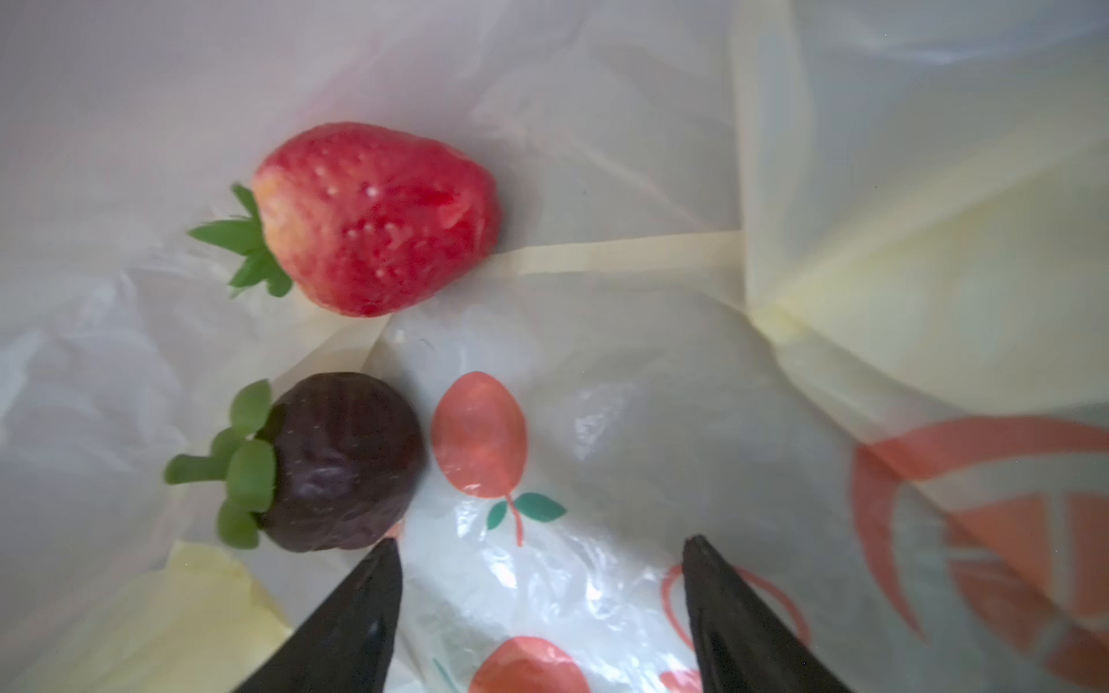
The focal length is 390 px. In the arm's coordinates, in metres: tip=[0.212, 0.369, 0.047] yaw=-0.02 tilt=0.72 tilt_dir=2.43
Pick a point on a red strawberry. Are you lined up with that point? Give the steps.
Red strawberry: pixel (373, 218)
Going straight down, the gripper lands at: (593, 507)
Error right in the image ~ -0.049 m
Error up in the image ~ 0.081 m
Image right, in the arm's axes = (cos(yaw), sin(yaw)) = (cos(-0.02), sin(-0.02)) = (1.000, -0.020)
Image up, in the arm's axes = (-sin(yaw), cos(yaw)) = (0.020, 1.000)
Move = error right * image right + error up * image up = -0.049 * (1.000, -0.020) + 0.081 * (0.020, 1.000) = (-0.047, 0.082) m
Target = tip + move = (0.212, 0.369) + (-0.047, 0.082) = (0.165, 0.451) m
Distance to move = sqrt((-0.047)**2 + 0.082**2) = 0.095 m
Lined up (within 0.02 m)? 0.095 >= 0.02, so no
